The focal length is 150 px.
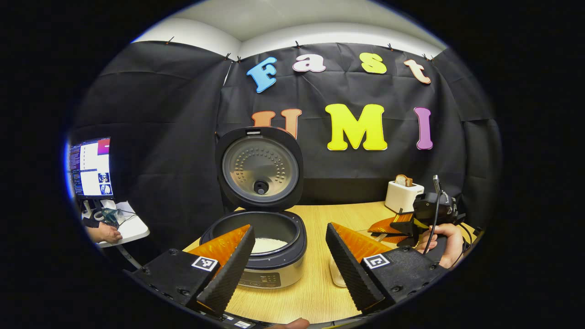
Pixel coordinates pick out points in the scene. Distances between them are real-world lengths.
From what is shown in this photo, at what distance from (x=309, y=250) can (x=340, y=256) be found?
0.353 metres

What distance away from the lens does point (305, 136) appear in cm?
77.9

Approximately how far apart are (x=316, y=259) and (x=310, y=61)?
117.3 cm

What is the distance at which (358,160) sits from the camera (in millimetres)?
712

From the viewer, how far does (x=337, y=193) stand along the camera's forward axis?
769 mm

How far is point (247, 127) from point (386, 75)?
3.014 feet

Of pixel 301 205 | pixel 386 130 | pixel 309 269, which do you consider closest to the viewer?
pixel 309 269

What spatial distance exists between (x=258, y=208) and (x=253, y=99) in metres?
0.828

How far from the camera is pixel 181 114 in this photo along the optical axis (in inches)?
25.82

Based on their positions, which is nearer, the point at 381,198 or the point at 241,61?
the point at 381,198

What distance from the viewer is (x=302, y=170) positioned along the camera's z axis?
13.11 inches

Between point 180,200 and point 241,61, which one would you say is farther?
point 241,61

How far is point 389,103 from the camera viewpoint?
60.6cm

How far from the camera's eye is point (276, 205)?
364 mm

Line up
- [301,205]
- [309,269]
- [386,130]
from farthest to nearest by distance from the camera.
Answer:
1. [301,205]
2. [386,130]
3. [309,269]

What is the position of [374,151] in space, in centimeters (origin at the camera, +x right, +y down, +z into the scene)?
(44.2, -9.0, 67.9)

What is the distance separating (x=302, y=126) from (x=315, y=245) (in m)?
0.660

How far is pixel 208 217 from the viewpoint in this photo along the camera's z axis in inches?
31.93

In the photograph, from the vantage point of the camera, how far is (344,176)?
740mm

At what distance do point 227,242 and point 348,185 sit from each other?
745 mm

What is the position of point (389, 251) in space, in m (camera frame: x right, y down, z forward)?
(0.065, 0.064, 0.063)

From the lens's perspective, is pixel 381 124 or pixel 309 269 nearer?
pixel 309 269

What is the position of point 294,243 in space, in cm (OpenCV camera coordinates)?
(0.6, 15.8, 22.7)
